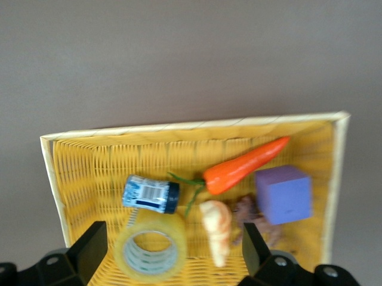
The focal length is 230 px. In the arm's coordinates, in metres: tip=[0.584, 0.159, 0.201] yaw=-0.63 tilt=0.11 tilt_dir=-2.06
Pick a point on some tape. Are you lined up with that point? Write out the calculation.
Tape: pixel (150, 251)
Spot straight below the gripper: (182, 154)
Gap right in the picture ≈ -0.060 m
Gap up in the picture ≈ -0.181 m
Picture right, in the arm's axes = (cos(yaw), sin(yaw)) = (cos(-0.63), sin(-0.63)) = (0.808, -0.589)
Picture up, in the arm's axes = (-sin(yaw), cos(yaw)) = (0.589, 0.808)
Move = gap right · picture right + gap up · picture up = -0.060 · (0.808, -0.589) + (-0.181) · (0.589, 0.808) = (-0.155, -0.111) m
Target = tip + move = (0.584, 0.159) + (-0.155, -0.111) = (0.429, 0.048) m
Length of the move = √((-0.155)² + (-0.111)²) = 0.191 m
Lined up (within 0.02 m)? 0.191 ≥ 0.02, so no
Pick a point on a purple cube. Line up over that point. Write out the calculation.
Purple cube: pixel (285, 193)
Spot straight below the gripper: (182, 154)
Gap right in the picture ≈ 0.142 m
Gap up in the picture ≈ -0.045 m
Picture right, in the arm's axes = (cos(yaw), sin(yaw)) = (cos(-0.63), sin(-0.63)) = (0.808, -0.589)
Picture up, in the arm's axes = (-sin(yaw), cos(yaw)) = (0.589, 0.808)
Move = gap right · picture right + gap up · picture up = 0.142 · (0.808, -0.589) + (-0.045) · (0.589, 0.808) = (0.088, -0.120) m
Target = tip + move = (0.584, 0.159) + (0.088, -0.120) = (0.672, 0.039) m
Length of the move = √(0.088² + (-0.120)²) = 0.149 m
Lined up already (within 0.02 m)? 0.149 ≥ 0.02, so no
